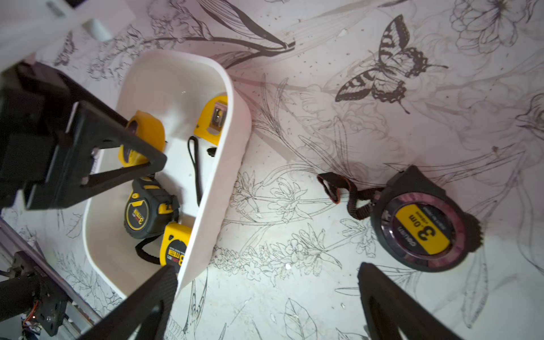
how far forward must the claw go to be level with the strap located at column 337, row 182
(A) 0.123m
(B) 0.085m
Answer: B
What is the separation between the fingertips and the black tape measure located at column 427, row 233?
(A) 0.073m
(B) 0.120m
(C) 0.196m
Answer: B
How far is the strap located at column 337, row 182 displaced sideways from the gripper fingers?
(A) 0.062m left
(B) 0.062m right
Answer: B
